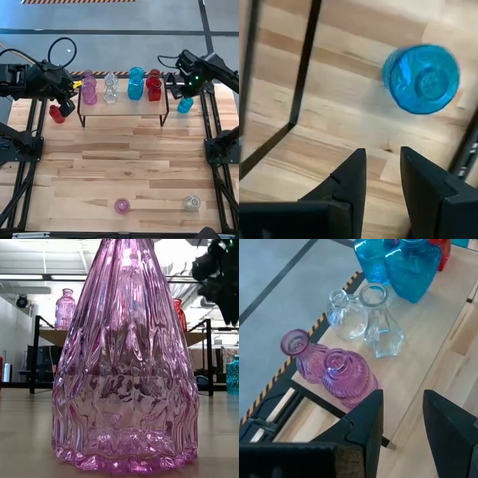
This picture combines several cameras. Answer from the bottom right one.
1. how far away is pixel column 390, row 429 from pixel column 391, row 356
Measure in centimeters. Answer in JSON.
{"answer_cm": 12}
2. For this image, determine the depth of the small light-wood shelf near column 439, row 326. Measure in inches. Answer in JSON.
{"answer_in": 14}
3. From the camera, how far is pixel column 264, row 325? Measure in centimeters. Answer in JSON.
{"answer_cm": 177}
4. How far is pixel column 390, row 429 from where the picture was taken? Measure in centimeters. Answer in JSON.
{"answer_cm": 32}
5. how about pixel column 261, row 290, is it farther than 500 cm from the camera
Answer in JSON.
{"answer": false}
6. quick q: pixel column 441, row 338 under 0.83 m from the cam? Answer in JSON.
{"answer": true}
